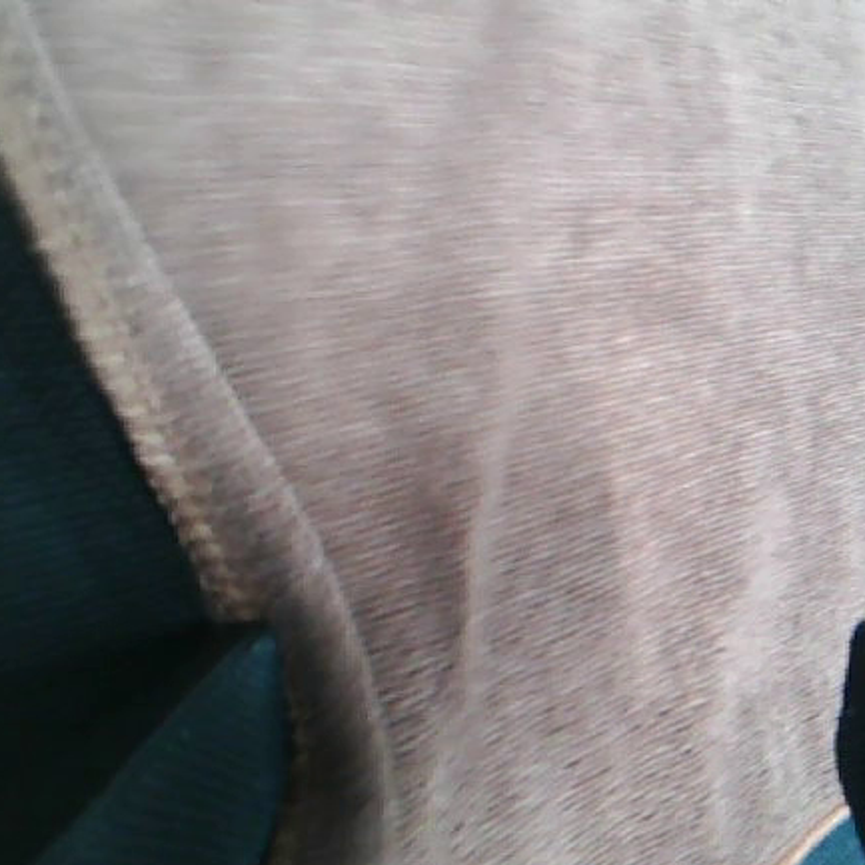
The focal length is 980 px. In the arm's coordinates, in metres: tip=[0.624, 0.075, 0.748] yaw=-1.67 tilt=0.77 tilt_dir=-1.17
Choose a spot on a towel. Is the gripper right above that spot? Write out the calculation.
Towel: at (584, 360)
Spot straight below the gripper: (427, 650)
Error right in the image: about 0.035 m
Error up in the image: about 0.044 m
Image right, in the arm's axes = (cos(yaw), sin(yaw)) = (cos(-1.67), sin(-1.67)) = (-0.099, -0.995)
Image up, in the arm's axes = (-sin(yaw), cos(yaw)) = (0.995, -0.099)
Move = error right * image right + error up * image up = 0.035 * (-0.099, -0.995) + 0.044 * (0.995, -0.099) = (0.040, -0.039) m
New position = tip + move = (0.624, 0.075) + (0.040, -0.039) = (0.664, 0.036) m
Length of the move = sqrt(0.040^2 + (-0.039)^2) = 0.056 m
Lined up (within 0.02 m)? 0.056 >= 0.02, so no
